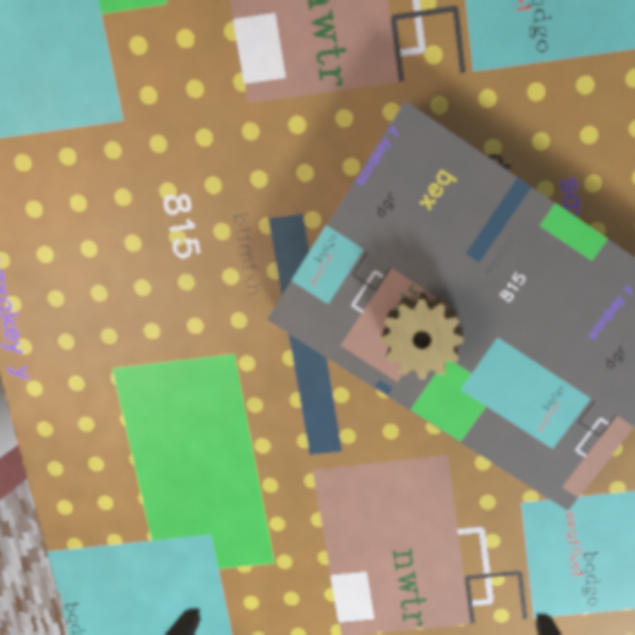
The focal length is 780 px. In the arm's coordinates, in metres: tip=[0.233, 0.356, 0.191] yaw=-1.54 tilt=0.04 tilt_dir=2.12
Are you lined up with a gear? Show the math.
Gear: pixel (420, 348)
Where the gripper would land: (409, 365)
Error right in the image ≈ 0.005 m
Error up in the image ≈ 0.014 m
Image right, in the arm's axes = (cos(yaw), sin(yaw)) = (cos(-1.54), sin(-1.54)) = (0.031, -1.000)
Image up, in the arm's axes = (-sin(yaw), cos(yaw)) = (1.000, 0.031)
Move = error right × image right + error up × image up = 0.005 × (0.031, -1.000) + 0.014 × (1.000, 0.031) = (0.014, -0.005) m
Goal = tip + move = (0.233, 0.356) + (0.014, -0.005) = (0.247, 0.351) m
Distance to move = √(0.014² + (-0.005)²) = 0.015 m
Lined up (within 0.02 m)? 0.015 < 0.02, so yes
